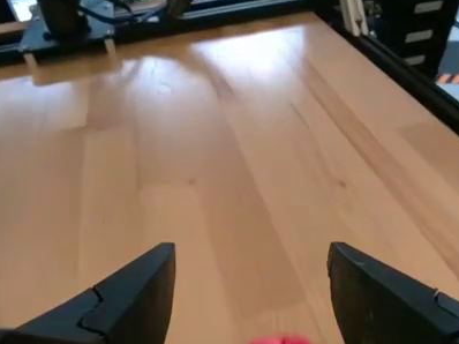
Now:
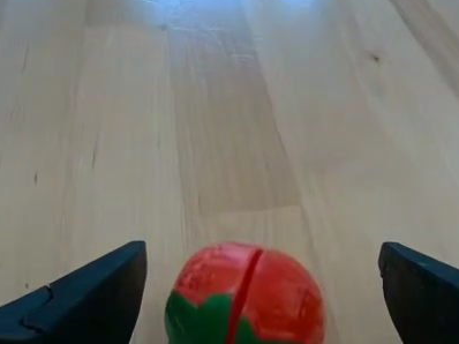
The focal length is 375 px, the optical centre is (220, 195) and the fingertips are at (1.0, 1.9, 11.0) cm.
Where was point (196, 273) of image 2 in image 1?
out of view
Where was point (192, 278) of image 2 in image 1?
out of view
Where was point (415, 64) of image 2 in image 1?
[371, 184]
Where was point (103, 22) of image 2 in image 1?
[149, 184]
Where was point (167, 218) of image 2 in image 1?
[221, 323]
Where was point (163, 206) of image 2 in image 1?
[217, 314]
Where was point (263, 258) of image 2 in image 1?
[289, 341]
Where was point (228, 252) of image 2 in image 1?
[267, 341]
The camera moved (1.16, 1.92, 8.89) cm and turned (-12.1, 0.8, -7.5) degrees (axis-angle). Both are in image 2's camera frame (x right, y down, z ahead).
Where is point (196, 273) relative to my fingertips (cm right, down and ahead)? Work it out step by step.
Same point in image 1: out of view, so can't triangulate
Depth ≈ 9.8 cm
Right of the camera = (x - centre x) · depth / focal length = (196 - 220) · 9.8 / 375 = -0.6 cm
Down from the camera = (y - centre y) · depth / focal length = (273 - 195) · 9.8 / 375 = 2.0 cm
Offset = (right, down, depth) - fingertips = (-0.6, 2.0, 9.8) - (1.0, 1.9, 11.0) = (-1.6, 0.1, -1.2) cm
Between the fingers? yes
